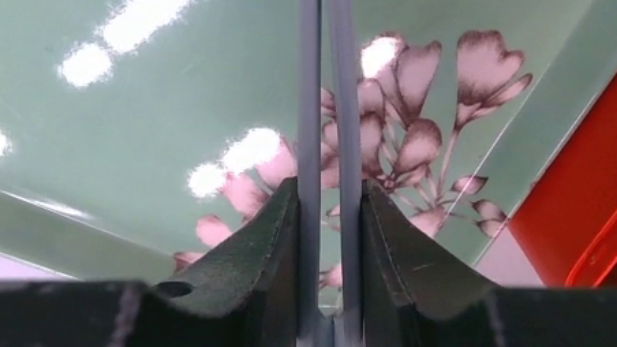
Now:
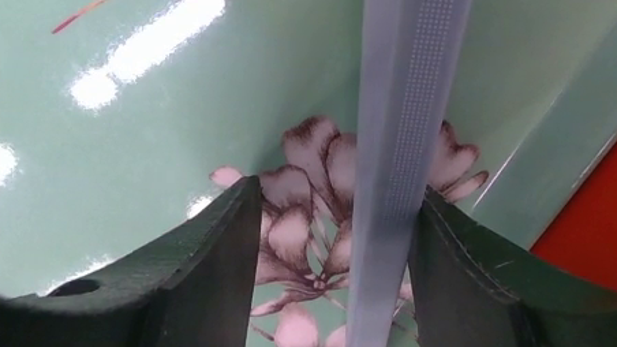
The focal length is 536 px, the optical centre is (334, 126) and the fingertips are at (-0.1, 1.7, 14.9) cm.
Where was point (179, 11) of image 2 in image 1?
out of view
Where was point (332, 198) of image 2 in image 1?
[401, 105]
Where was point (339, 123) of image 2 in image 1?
[407, 38]
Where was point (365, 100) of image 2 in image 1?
[430, 16]
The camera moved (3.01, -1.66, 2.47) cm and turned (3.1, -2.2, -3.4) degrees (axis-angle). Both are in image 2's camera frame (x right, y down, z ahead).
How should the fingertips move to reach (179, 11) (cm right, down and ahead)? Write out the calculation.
In image 1: out of view, so can't triangulate
Estimated depth ~ 13.6 cm
Right of the camera = (x - centre x) * depth / focal length = (179 - 334) * 13.6 / 536 = -3.9 cm
Down from the camera = (y - centre y) * depth / focal length = (11 - 126) * 13.6 / 536 = -2.9 cm
Offset = (right, down, depth) - fingertips = (-3.9, -2.9, 13.6) - (-0.1, 1.7, 14.9) = (-3.8, -4.6, -1.3) cm
Would closing now pinch that exact spot? no
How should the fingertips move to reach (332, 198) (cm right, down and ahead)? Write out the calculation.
In image 1: (401, 105)
Lens distortion: small
Without the rotation = (401, 105) rotated by (-3.1, 2.2, 3.4) degrees = (422, 139)
Shift in x = 422 - 332 = 90 px
Pixels from centre = 422 - 334 = 88 px
Depth = (focal length * move right - pixels from centre * move ahead) / shift = (536 * 3.01 - 88 * 2.47) / 90 = (1613.36 - 217.36) / 90 = 1396 / 90 = 15.5 cm
Right of the camera = (x - centre x) * depth / focal length = (332 - 334) * 15.5 / 536 = -0.1 cm
Down from the camera = (y - centre y) * depth / focal length = (198 - 126) * 15.5 / 536 = 2.1 cm
Offset = (right, down, depth) - fingertips = (-0.1, 2.1, 15.5) - (-0.1, 1.7, 14.9) = (0.0, 0.4, 0.6) cm
Would closing now pinch that exact spot? yes
